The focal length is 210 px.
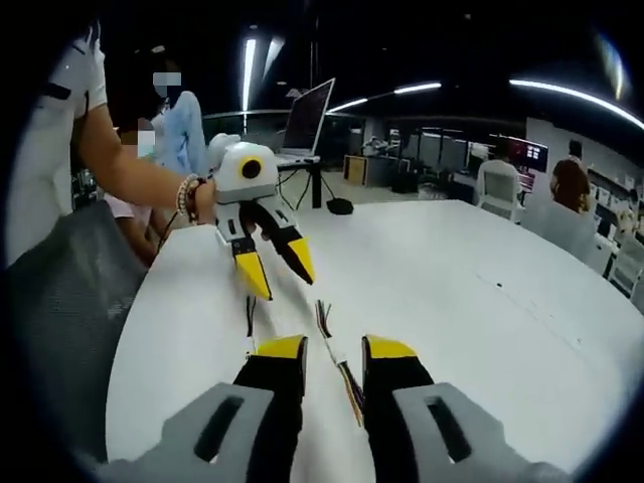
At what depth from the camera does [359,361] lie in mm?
188

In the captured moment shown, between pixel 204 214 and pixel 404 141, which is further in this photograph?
pixel 404 141

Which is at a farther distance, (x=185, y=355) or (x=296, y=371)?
(x=185, y=355)

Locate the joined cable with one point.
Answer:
[334,353]

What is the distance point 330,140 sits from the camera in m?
5.432

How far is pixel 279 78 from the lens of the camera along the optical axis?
3.650m

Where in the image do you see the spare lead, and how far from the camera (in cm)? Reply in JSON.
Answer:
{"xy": [250, 320], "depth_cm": 23.1}

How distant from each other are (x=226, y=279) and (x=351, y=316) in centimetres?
20.0

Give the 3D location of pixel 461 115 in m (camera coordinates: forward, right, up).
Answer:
(3.619, 3.106, 3.071)

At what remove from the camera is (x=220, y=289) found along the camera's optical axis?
0.917ft

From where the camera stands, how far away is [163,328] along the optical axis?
0.636 ft

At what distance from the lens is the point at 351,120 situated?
5.214 meters

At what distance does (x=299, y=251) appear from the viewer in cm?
21.5

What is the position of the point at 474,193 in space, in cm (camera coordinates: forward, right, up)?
(345.6, 288.7, 102.4)

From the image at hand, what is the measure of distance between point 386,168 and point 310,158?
484.7 cm

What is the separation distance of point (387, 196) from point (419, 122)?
241.9cm

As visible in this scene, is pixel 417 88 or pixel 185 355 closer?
pixel 185 355

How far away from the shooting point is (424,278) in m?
0.322

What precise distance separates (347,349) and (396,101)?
20.081 ft
